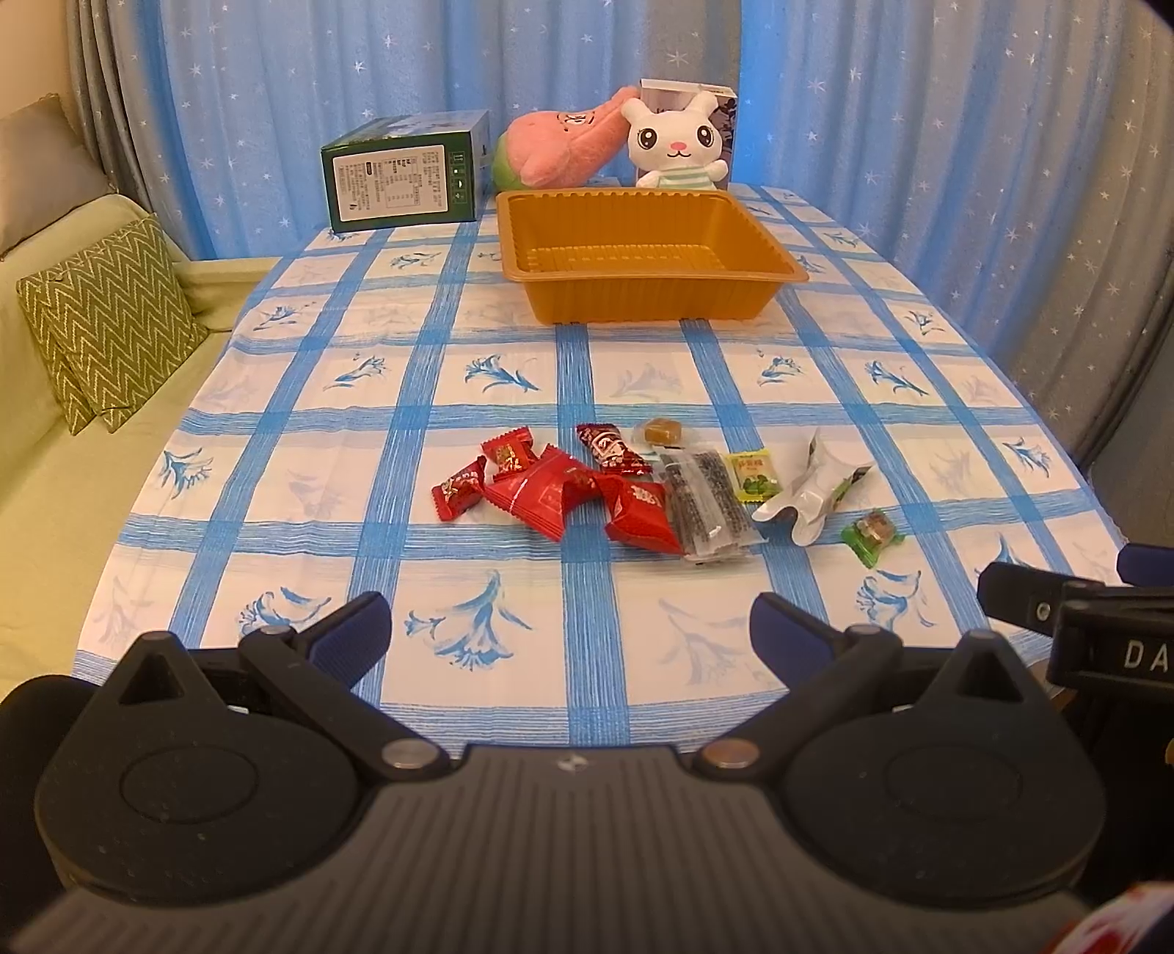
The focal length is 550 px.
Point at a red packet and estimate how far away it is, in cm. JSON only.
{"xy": [458, 492], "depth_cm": 31.7}
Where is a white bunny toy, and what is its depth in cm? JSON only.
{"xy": [679, 144], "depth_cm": 59.1}
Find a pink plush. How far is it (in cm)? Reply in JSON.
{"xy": [544, 150], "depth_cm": 64.8}
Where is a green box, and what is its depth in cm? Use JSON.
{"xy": [401, 170], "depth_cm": 60.5}
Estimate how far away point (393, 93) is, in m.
0.83
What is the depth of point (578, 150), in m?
0.67
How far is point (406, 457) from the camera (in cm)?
35.7
